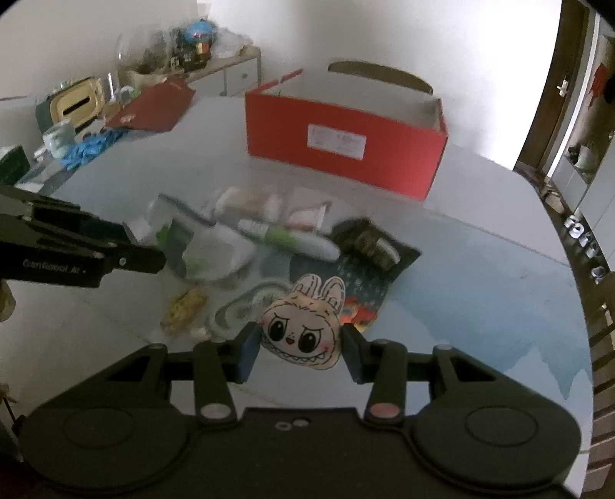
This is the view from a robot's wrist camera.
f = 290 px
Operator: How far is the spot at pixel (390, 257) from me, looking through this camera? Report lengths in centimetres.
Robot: 26.5 cm.
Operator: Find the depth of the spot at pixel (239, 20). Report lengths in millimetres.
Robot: 955 mm.
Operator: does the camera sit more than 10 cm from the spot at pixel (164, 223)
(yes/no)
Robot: Yes.
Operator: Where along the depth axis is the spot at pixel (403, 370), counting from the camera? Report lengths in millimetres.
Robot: 76 mm.
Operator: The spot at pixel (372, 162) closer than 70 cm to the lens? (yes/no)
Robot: Yes.
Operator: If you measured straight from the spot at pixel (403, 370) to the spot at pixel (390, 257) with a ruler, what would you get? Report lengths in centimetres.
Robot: 20.0 cm.
